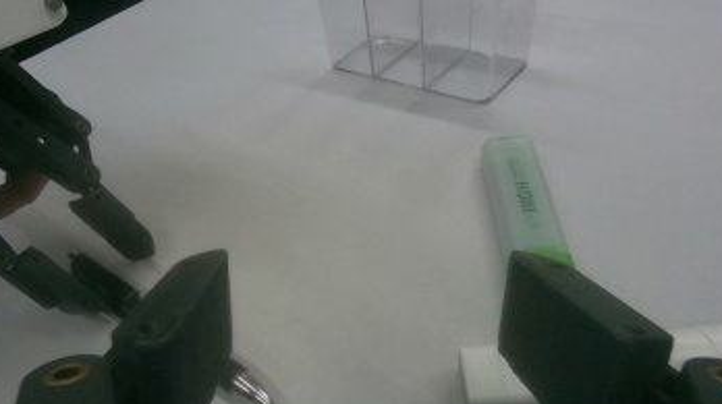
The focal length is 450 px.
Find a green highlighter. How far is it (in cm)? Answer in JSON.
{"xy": [525, 216], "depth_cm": 18.8}
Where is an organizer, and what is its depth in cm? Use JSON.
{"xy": [440, 46], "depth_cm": 26.4}
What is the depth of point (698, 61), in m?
0.26
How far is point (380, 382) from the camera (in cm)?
16.7
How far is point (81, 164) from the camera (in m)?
0.20
